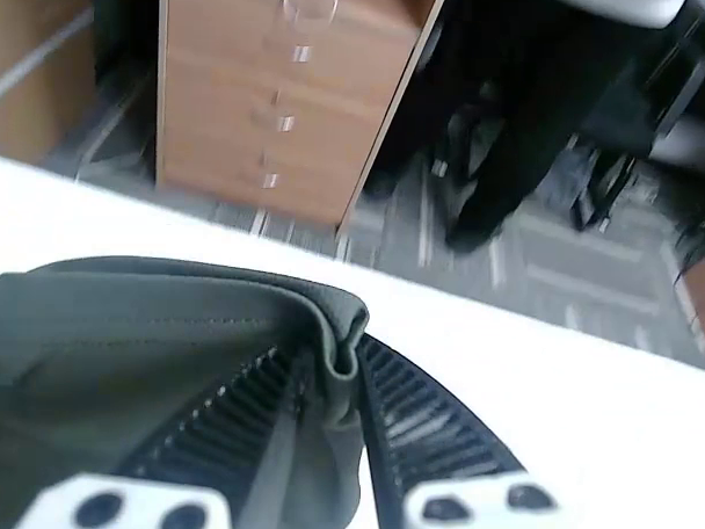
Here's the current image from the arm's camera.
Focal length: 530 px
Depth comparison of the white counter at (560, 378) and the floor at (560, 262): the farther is the floor.
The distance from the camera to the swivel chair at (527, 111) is 4.4 ft.
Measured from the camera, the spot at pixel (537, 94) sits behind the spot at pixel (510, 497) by 4.0 ft.
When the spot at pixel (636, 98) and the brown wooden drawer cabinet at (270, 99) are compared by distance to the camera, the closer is the brown wooden drawer cabinet at (270, 99).
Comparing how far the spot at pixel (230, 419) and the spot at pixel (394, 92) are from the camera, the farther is the spot at pixel (394, 92).
